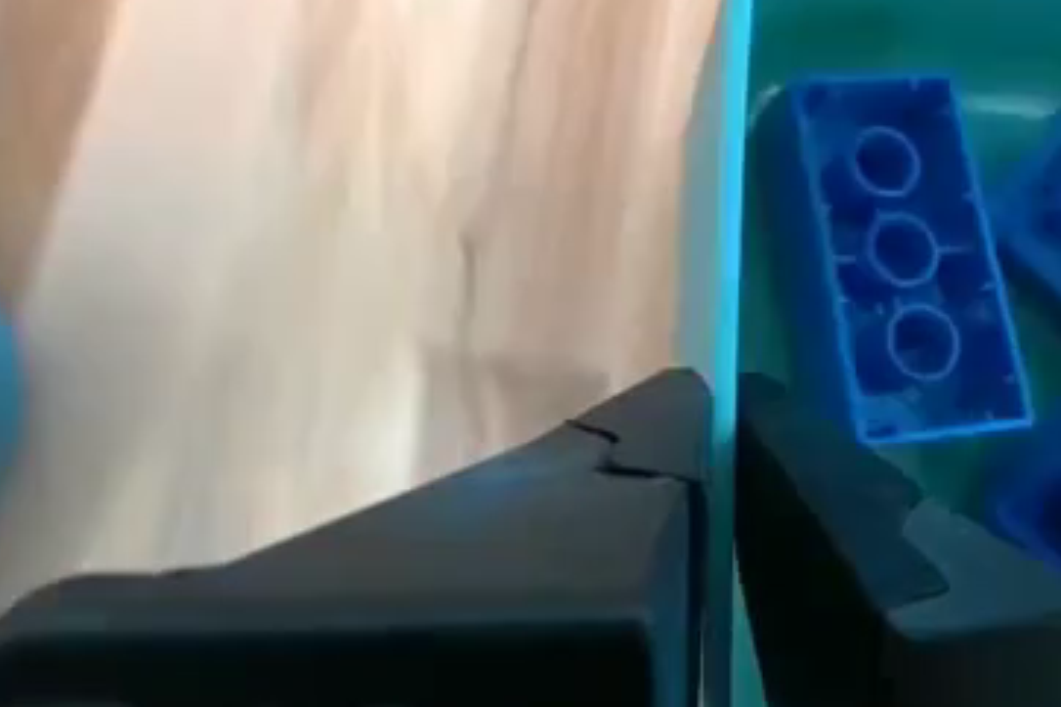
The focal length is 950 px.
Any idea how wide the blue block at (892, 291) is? About 3.7 centimetres.
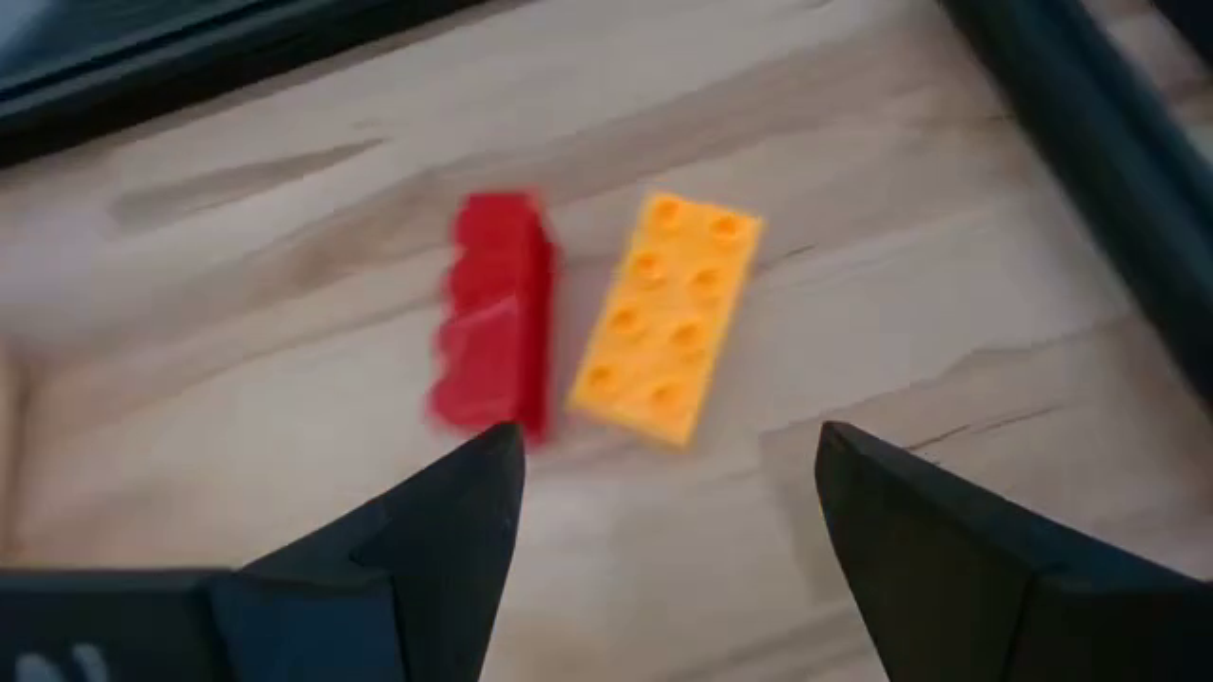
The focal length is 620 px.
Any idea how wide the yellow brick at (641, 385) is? About 3.3 centimetres.
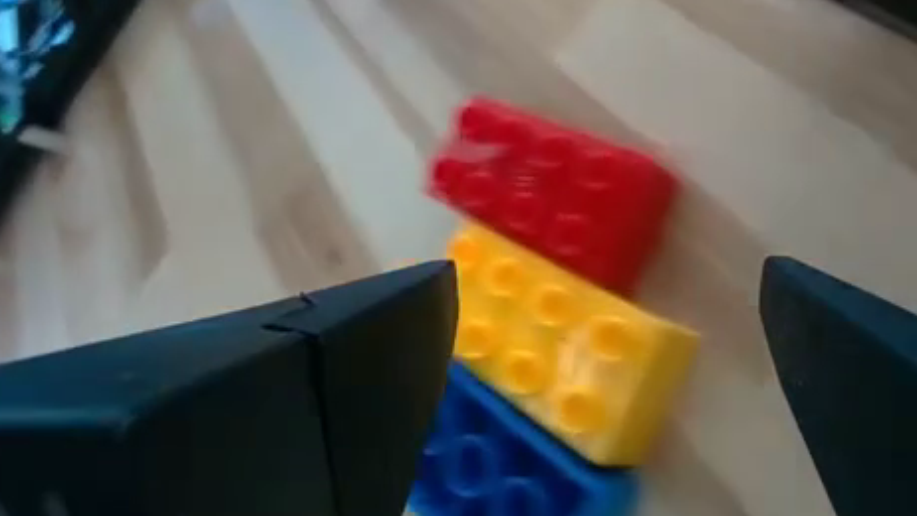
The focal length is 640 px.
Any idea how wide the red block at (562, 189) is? About 2.9 centimetres.
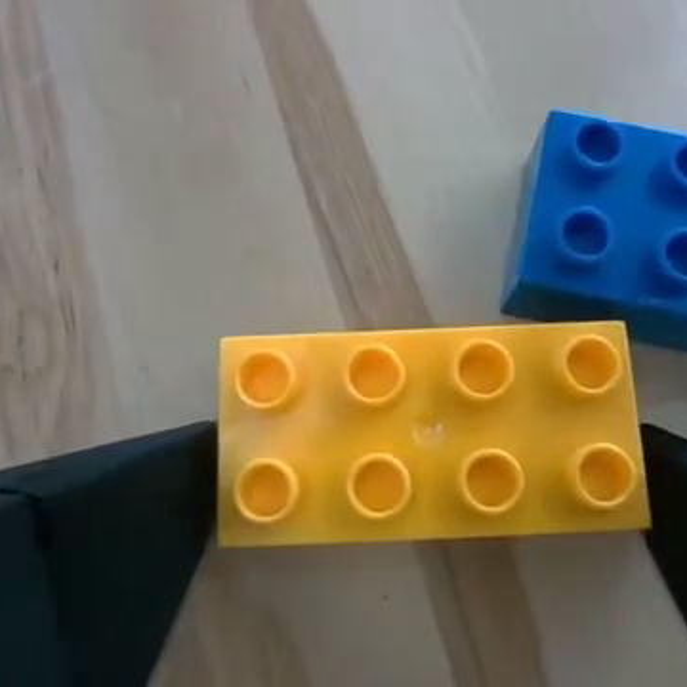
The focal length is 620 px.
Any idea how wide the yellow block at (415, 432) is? About 2.9 centimetres.
